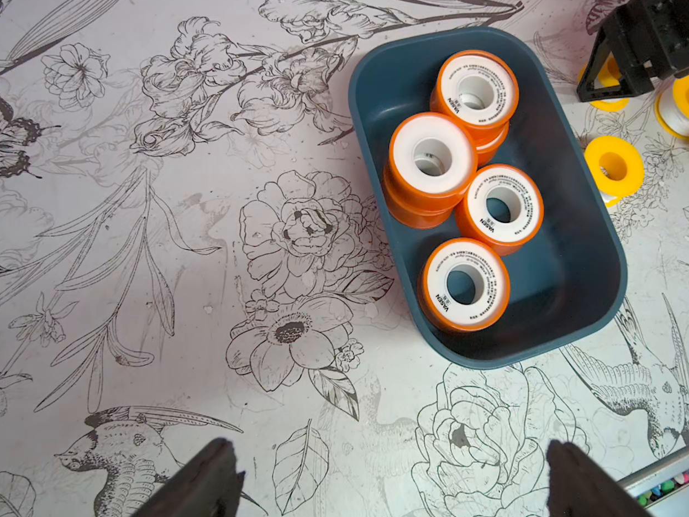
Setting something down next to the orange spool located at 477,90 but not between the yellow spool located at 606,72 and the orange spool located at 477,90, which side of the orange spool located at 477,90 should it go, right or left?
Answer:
left
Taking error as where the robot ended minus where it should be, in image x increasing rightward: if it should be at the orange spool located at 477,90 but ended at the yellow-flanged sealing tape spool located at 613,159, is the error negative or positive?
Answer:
positive
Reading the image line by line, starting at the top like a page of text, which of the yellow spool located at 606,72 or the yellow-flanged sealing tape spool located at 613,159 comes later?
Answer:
the yellow-flanged sealing tape spool
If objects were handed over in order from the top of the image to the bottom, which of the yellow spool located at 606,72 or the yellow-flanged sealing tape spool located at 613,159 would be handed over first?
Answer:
the yellow spool
